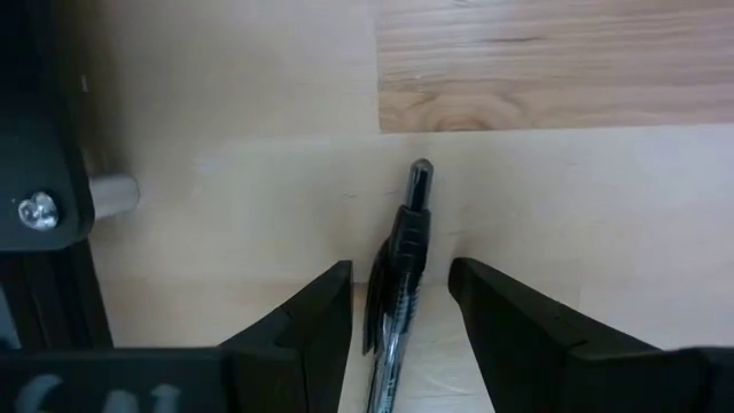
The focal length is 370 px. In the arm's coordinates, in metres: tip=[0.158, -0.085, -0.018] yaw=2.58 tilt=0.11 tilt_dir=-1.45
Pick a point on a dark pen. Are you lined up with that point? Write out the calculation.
Dark pen: pixel (395, 299)
Spot straight below the gripper: (405, 275)
Offset right in the picture ≈ -0.003 m
Offset up in the picture ≈ -0.004 m
Picture right, in the arm's axes = (cos(yaw), sin(yaw)) = (cos(2.58), sin(2.58)) = (-0.846, 0.533)
Picture up, in the arm's axes = (-sin(yaw), cos(yaw)) = (-0.533, -0.846)
Move = offset right * picture right + offset up * picture up = -0.003 * (-0.846, 0.533) + (-0.004) * (-0.533, -0.846) = (0.005, 0.002) m
Target = tip + move = (0.158, -0.085) + (0.005, 0.002) = (0.163, -0.083) m
Length of the move = sqrt(0.005^2 + 0.002^2) = 0.005 m
Lined up (within 0.02 m)? 0.005 < 0.02, so yes
